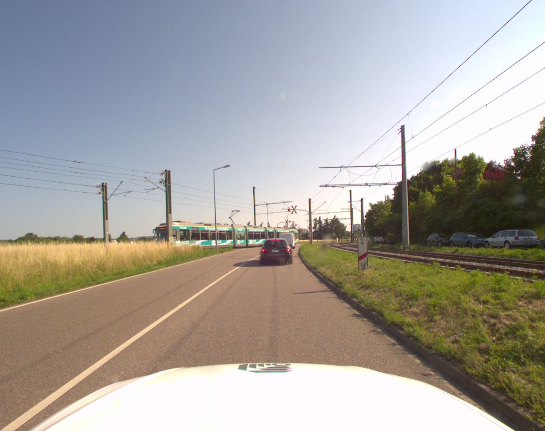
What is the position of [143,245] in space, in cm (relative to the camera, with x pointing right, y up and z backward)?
(-899, -207, -2176)

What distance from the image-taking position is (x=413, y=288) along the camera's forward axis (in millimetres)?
6418

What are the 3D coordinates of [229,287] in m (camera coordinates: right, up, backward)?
(-1.34, -2.19, -9.67)

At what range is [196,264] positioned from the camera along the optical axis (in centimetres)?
1841

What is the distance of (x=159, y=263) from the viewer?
17457 mm

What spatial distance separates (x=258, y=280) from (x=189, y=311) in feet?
16.0

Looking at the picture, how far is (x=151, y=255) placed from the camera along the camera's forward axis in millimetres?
19842

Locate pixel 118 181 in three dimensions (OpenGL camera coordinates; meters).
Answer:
(-14.84, 3.21, -30.64)

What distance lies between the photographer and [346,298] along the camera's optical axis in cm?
785

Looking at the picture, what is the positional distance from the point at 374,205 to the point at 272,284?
245ft

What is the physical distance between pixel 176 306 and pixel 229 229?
3734 centimetres

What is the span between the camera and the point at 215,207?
3239cm

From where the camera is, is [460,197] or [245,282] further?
[460,197]

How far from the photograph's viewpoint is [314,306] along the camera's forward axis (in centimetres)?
693

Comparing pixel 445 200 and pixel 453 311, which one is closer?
pixel 453 311

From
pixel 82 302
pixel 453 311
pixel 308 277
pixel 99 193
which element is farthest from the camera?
pixel 99 193

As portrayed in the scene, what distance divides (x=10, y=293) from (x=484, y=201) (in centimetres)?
3573

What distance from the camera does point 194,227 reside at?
37726mm

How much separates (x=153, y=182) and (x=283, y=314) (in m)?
23.4

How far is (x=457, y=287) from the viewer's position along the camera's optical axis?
575cm

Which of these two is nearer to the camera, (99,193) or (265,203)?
(99,193)

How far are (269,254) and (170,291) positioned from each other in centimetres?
868

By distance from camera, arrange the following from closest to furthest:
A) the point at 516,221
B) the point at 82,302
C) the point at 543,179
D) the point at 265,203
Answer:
1. the point at 82,302
2. the point at 516,221
3. the point at 543,179
4. the point at 265,203
